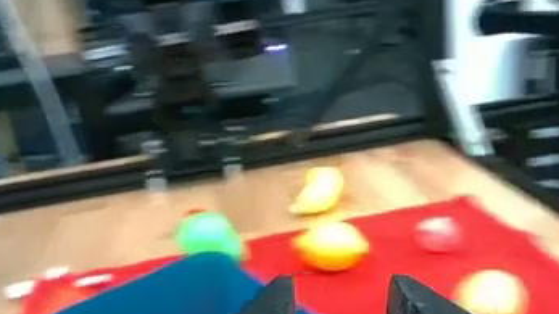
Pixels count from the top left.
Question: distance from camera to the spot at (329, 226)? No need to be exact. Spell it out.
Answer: four hundred forty millimetres

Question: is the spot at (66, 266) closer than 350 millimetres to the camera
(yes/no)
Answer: no

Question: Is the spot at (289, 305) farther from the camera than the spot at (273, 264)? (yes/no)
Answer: no

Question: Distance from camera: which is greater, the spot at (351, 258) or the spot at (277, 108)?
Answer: the spot at (277, 108)

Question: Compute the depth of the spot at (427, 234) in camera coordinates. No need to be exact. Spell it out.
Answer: four hundred forty-five millimetres

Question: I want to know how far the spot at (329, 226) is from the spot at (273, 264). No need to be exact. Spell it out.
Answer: sixty-six millimetres

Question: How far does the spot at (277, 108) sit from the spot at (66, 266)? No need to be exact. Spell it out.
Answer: five hundred eighty millimetres

